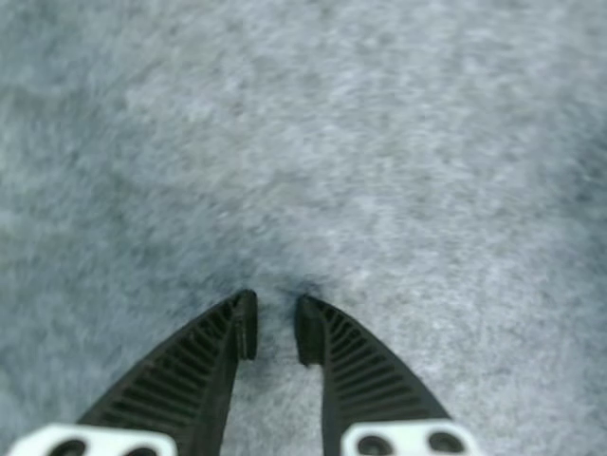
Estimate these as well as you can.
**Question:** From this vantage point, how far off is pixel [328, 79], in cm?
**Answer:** 12.7cm

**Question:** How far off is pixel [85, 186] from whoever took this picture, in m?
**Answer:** 0.131m

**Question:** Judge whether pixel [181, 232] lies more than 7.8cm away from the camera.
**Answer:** Yes

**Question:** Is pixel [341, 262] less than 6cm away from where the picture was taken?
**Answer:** No

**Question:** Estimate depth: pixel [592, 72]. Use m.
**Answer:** 0.125m

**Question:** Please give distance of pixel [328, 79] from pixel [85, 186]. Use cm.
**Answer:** 8.0cm

